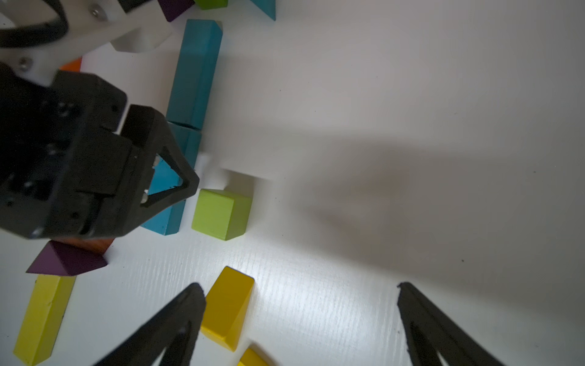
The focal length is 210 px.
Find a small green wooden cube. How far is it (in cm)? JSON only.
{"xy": [222, 209], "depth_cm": 15.2}
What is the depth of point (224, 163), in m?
0.184
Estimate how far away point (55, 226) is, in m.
0.091
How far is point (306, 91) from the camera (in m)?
0.173
